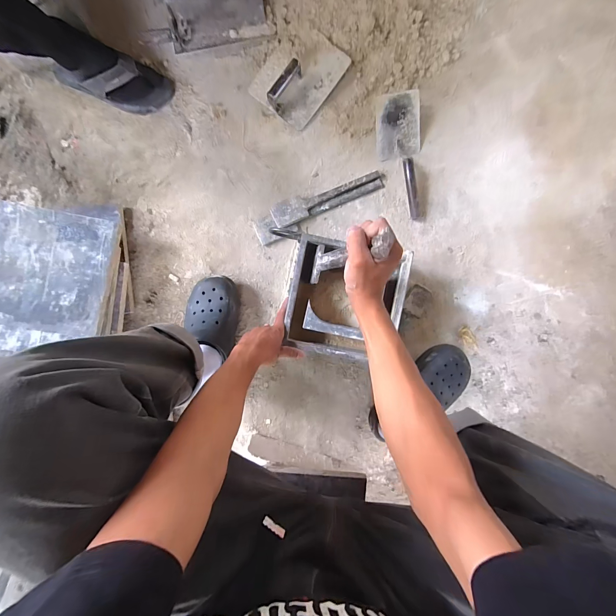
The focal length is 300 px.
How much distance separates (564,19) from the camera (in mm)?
789

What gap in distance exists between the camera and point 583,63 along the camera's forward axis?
2.401ft

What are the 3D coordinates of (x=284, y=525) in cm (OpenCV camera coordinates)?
(-3.0, 27.8, 38.1)

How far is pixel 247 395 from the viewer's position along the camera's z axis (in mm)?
706

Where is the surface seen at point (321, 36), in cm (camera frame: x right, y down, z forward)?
(3.1, -64.3, 70.5)

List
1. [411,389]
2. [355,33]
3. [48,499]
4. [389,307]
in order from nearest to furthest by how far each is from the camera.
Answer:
[48,499] → [411,389] → [389,307] → [355,33]

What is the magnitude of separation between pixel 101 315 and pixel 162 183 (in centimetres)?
34.4

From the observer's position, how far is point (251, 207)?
72.2 cm

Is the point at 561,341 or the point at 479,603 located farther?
the point at 561,341

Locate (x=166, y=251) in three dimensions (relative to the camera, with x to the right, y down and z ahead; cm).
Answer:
(-33.8, -13.5, 71.2)

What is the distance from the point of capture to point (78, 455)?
217 mm

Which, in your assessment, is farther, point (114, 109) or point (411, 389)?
point (114, 109)

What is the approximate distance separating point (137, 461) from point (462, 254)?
0.749 metres

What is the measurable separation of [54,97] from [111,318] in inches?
22.91

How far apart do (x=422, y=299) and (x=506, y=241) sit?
244 millimetres

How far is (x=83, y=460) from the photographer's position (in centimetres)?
22.1

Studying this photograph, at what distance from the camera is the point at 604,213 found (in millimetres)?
729

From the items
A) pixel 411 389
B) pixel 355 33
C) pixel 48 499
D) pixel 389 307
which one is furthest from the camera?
pixel 355 33

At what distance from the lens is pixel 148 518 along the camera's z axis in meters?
0.225

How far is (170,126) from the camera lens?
729mm

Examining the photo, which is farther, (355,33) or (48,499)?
(355,33)

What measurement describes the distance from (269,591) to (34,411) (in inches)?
12.65

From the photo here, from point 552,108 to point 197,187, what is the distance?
34.60 inches
